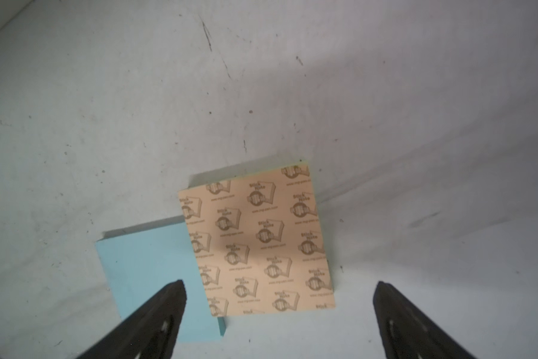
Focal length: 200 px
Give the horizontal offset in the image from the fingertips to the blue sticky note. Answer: Left by 3.5 inches
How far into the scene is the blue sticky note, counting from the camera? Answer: 5.3 inches
